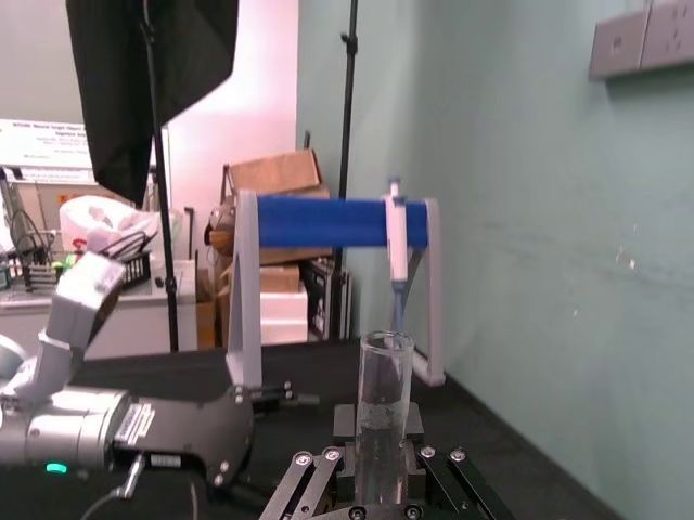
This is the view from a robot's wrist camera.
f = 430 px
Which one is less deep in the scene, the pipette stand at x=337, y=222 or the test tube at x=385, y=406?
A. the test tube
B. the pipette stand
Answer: A
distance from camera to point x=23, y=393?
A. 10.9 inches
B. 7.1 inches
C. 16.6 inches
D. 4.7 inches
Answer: A
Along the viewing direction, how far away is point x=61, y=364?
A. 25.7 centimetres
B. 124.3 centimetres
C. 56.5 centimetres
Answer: A
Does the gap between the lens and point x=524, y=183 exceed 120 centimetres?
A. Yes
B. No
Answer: B
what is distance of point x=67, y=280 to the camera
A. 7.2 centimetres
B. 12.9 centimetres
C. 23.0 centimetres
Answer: C
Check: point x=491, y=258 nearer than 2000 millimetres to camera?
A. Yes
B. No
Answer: A
